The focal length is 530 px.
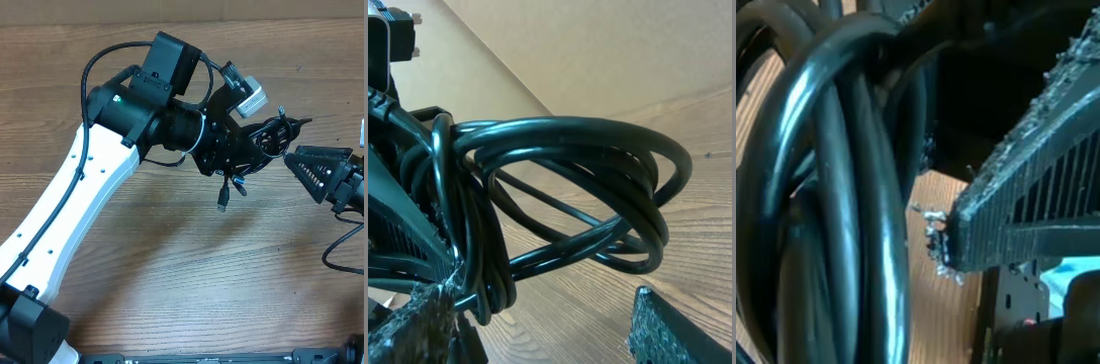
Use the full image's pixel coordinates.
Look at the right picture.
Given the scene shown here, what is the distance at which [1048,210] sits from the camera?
135 mm

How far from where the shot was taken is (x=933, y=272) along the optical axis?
0.51m

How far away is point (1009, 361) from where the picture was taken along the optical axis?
1.488 ft

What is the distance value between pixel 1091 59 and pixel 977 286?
16.80 inches

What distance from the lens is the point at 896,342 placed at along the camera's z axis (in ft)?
0.24

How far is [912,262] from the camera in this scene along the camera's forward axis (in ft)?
1.62

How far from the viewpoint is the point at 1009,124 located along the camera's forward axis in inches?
7.18

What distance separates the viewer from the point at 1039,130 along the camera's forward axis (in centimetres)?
12.1

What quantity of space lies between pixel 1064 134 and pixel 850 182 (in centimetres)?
6.6

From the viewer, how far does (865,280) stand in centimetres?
7.3

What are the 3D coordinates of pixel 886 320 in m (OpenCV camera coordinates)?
(-0.005, 0.020, 0.073)

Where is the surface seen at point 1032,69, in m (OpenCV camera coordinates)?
(0.034, -0.034, 0.169)

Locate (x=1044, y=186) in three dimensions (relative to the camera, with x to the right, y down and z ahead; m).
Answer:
(0.029, 0.001, 0.131)

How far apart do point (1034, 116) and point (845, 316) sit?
72 millimetres

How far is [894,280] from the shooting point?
0.07m

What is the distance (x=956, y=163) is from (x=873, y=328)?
0.425 ft

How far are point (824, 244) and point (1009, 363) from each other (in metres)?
0.42
